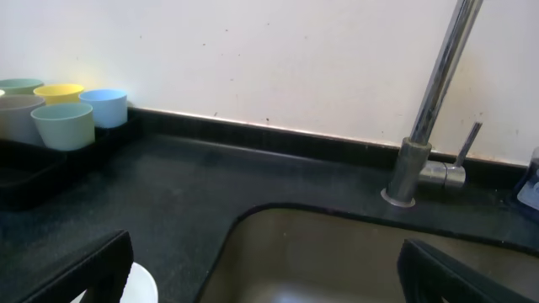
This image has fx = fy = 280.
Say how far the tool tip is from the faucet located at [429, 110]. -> About 33.2 cm from the faucet located at [429, 110].
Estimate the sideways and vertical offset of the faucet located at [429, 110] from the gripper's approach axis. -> Move the gripper 19.9 cm right and 4.2 cm down.
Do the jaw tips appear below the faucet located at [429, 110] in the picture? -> Yes.
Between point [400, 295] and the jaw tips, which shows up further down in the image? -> Point [400, 295] is further down in the image.
